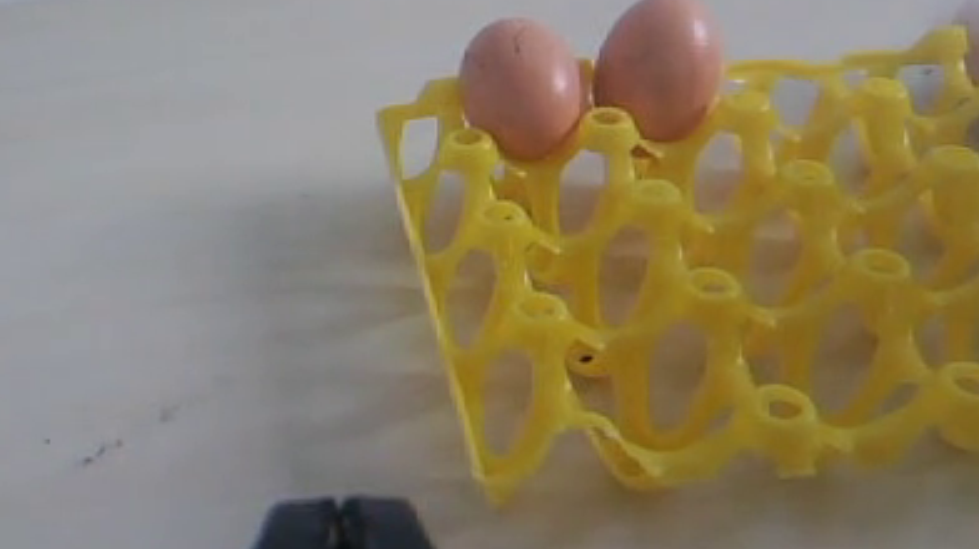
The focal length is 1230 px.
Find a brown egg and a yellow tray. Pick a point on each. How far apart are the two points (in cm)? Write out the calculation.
Brown egg: pixel (660, 63), depth ≈ 41.4 cm
Yellow tray: pixel (942, 300), depth ≈ 35.9 cm
Offset across the image ≈ 10.2 cm
Depth offset = 41.4 - 35.9 = 5.5 cm
Total distance = sqrt(offset across the image^2 + depth offset^2) = sqrt(10.2^2 + 5.5^2) = 11.6 cm
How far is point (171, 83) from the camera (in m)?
0.573
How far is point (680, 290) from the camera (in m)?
0.345
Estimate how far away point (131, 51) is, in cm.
60.6
